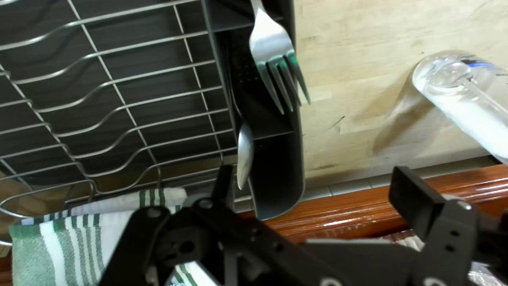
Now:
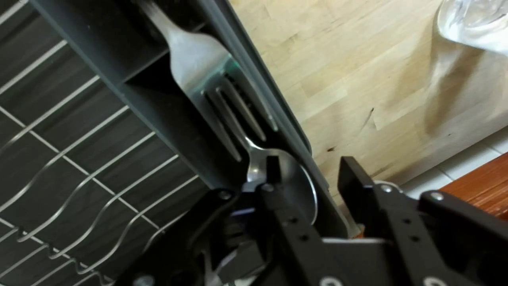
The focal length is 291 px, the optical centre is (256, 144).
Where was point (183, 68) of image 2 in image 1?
[258, 40]
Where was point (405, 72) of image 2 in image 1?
[377, 99]
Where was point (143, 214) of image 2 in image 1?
[139, 130]
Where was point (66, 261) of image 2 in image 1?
[55, 144]
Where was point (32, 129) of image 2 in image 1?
[82, 23]
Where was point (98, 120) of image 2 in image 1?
[140, 39]
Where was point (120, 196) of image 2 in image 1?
[128, 107]
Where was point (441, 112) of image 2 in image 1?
[388, 139]
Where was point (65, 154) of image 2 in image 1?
[99, 55]
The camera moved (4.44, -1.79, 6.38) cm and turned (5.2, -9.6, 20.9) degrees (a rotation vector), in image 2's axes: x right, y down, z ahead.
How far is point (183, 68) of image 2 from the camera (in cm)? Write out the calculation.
Same point in image 1: (258, 40)
Lens distortion: small
Corrected for the turn = (258, 40) rotated by (-5.2, 9.6, -20.9) degrees = (273, 65)
Parallax in x = 273 - 183 = 90 px
Pixels from centre = 273 - 256 = 17 px
Depth = (focal length * move right - pixels from centre * move ahead) / parallax = (291 * 4.44 - 17 * 6.38) / 90 = (1292.04 - 108.46) / 90 = 1183.58 / 90 = 13.2 cm
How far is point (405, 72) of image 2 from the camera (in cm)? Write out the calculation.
Same point in image 1: (377, 99)
Lens distortion: small
Corrected for the turn = (377, 99) rotated by (-5.2, 9.6, -20.9) degrees = (413, 71)
Parallax in x = 413 - 405 = 8 px, too small to triangulate
Estimated depth ≈ 33.7 cm
